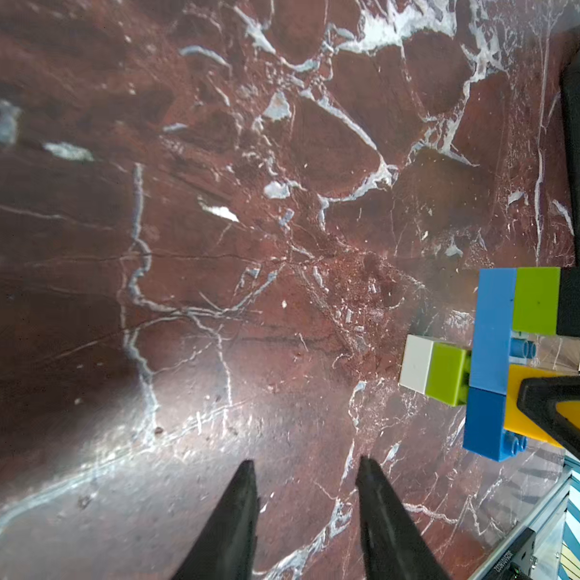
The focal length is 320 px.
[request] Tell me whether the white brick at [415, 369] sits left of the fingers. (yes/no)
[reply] No
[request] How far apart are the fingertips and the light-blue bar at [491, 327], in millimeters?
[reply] 138 mm
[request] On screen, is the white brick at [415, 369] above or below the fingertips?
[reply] Above
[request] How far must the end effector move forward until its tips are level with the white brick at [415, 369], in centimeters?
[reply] 10.1 cm
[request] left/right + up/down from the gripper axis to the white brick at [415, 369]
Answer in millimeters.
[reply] 70 mm right, then 48 mm down
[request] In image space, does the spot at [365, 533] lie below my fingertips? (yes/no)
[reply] Yes
